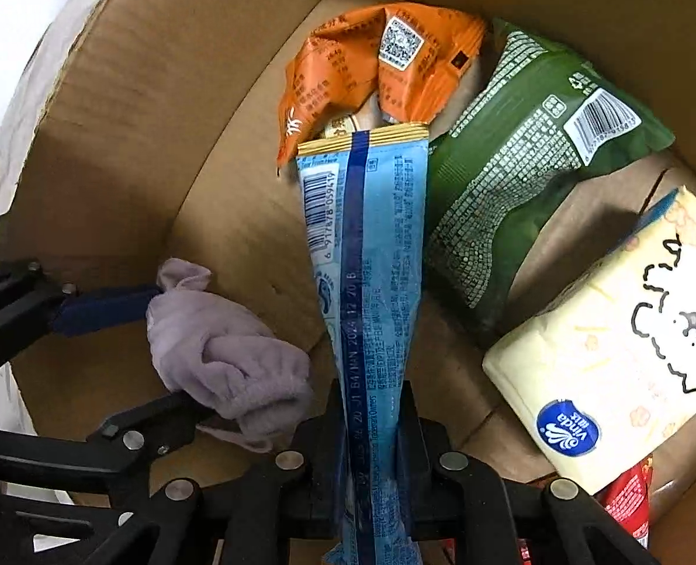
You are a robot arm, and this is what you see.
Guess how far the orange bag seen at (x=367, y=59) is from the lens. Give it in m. 0.116 metres
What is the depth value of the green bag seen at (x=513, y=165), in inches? 3.3 inches
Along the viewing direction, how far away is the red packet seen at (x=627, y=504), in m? 0.079 metres
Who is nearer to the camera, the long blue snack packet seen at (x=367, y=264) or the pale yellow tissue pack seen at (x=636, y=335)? the pale yellow tissue pack
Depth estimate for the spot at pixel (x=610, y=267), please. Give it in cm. 6.8 centimetres
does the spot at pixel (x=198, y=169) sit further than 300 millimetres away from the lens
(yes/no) no
